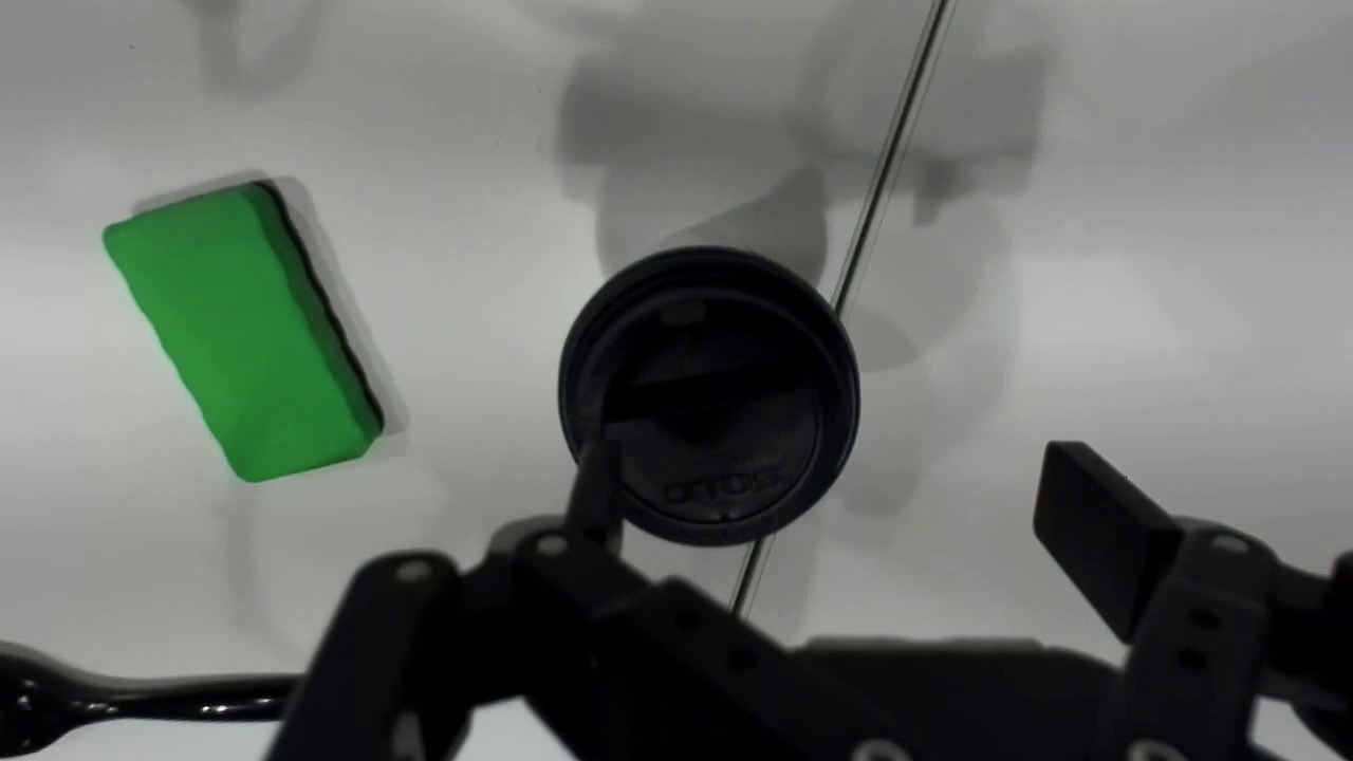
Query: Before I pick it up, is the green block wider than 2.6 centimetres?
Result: yep
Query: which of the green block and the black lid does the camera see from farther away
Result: the green block
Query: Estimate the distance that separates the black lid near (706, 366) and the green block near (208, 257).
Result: 18.6 centimetres
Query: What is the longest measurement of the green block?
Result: 10.2 centimetres
